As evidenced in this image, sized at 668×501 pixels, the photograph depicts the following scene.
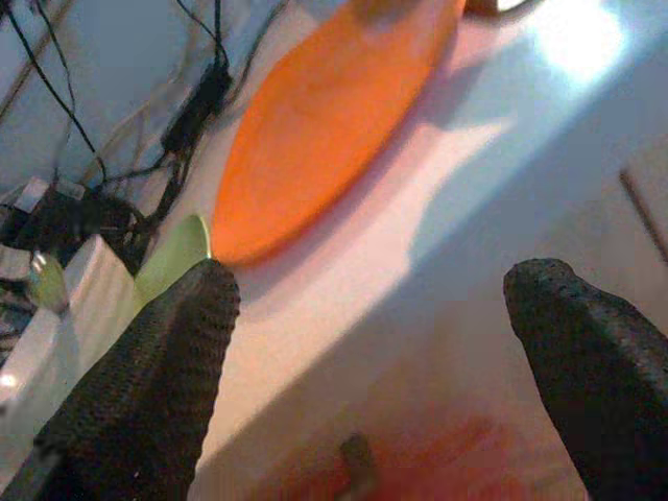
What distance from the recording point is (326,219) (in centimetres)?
22.8

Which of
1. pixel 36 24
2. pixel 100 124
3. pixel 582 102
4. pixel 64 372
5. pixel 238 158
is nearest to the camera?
pixel 582 102

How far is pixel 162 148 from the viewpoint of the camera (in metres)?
0.628

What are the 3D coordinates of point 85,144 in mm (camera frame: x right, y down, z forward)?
(-364, -154, 612)

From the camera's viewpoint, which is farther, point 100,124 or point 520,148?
point 100,124

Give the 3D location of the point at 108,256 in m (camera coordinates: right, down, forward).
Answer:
(-0.163, 0.004, 0.303)

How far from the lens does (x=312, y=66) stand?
1.127ft

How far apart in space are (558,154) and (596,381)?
0.112m

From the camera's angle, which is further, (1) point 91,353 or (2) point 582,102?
(1) point 91,353

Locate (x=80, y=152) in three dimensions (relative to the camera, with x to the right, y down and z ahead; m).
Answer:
(-0.373, -0.143, 0.618)

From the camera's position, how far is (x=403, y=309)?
0.179 metres

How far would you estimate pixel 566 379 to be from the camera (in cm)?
7.7

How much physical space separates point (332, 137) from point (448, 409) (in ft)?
0.581

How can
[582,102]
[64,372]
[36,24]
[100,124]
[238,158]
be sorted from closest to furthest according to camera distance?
[582,102]
[64,372]
[238,158]
[36,24]
[100,124]

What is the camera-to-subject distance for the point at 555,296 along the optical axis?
0.079 m

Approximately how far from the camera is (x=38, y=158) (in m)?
0.609

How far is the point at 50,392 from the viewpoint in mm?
238

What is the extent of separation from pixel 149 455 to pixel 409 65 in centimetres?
22.3

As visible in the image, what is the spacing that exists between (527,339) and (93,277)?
0.269m

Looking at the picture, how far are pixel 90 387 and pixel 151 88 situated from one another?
2.043 ft

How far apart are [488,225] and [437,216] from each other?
0.020 m

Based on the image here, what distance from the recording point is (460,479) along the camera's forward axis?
0.251m

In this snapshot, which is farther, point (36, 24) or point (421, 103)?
point (36, 24)
